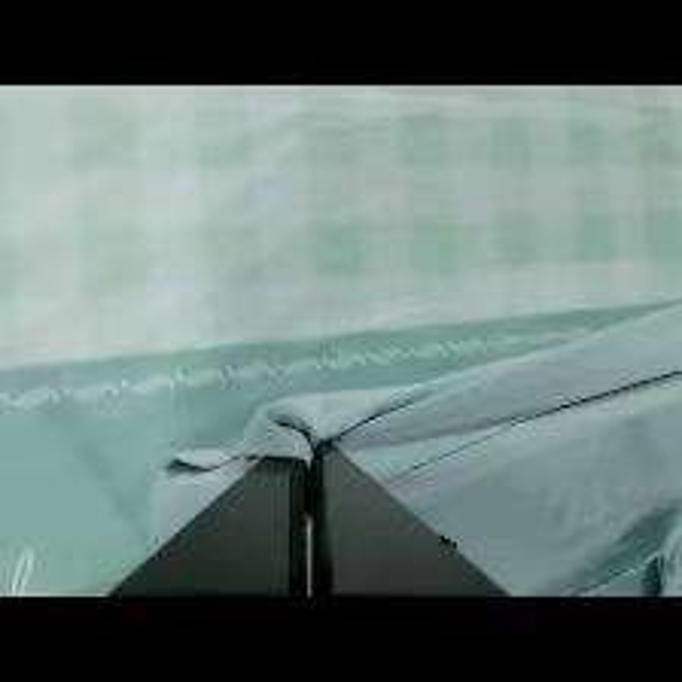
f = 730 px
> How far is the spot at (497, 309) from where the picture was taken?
Roughly 56.4 centimeters.
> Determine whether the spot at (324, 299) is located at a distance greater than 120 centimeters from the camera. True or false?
False.
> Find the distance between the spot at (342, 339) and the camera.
The camera is 51.4 centimeters from the spot at (342, 339).
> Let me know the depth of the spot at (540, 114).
58.8 centimeters or so.
